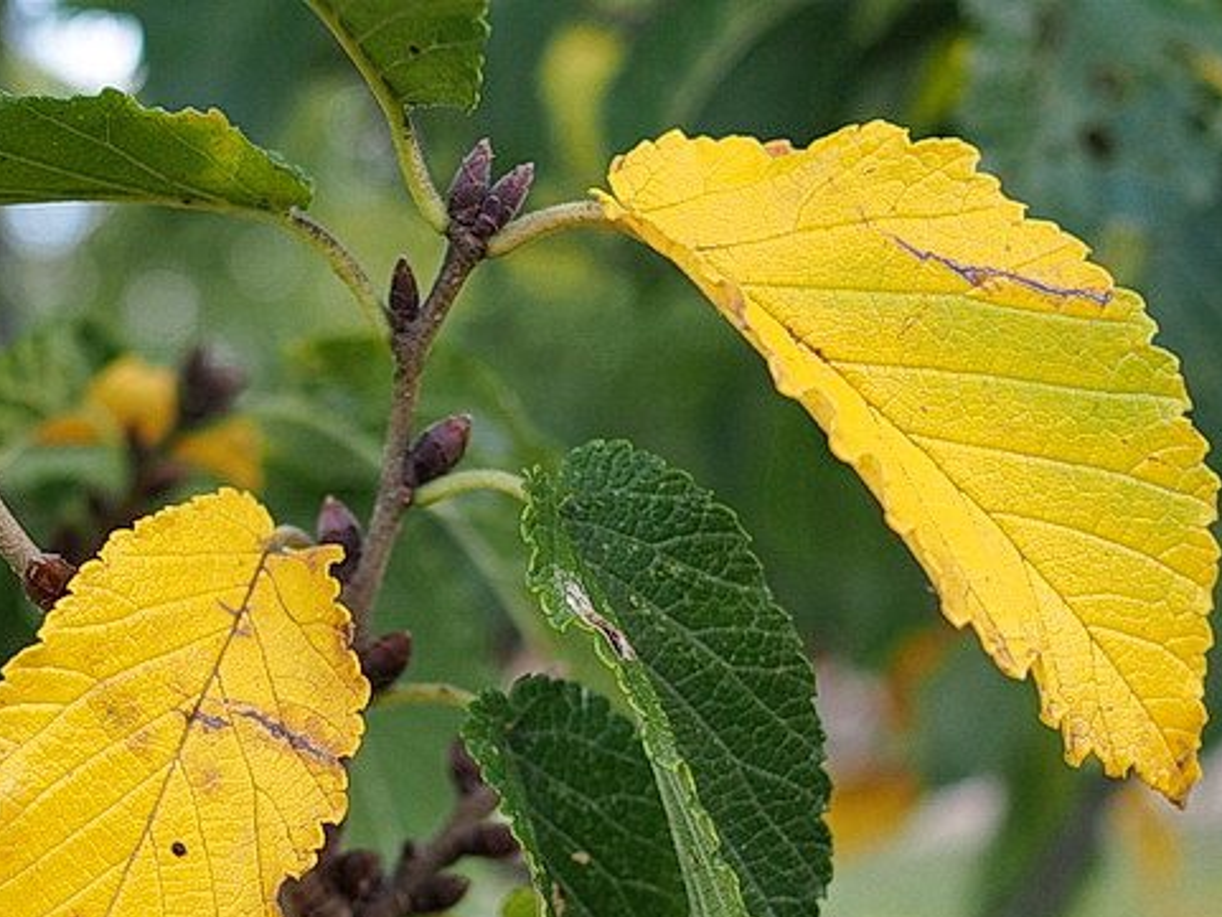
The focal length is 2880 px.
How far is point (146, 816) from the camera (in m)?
0.23
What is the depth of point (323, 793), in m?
0.24
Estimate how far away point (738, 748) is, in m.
0.25
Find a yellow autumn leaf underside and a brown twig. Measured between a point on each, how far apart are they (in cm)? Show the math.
Yellow autumn leaf underside: at (130, 834), depth ≈ 23.1 cm
Brown twig: at (412, 359), depth ≈ 25.6 cm
Difference across the image ≈ 4.7 cm
Depth difference = 25.6 - 23.1 = 2.5 cm
Total distance = sqrt(difference across the image^2 + depth difference^2) = sqrt(4.7^2 + 2.5^2) = 5.3 cm
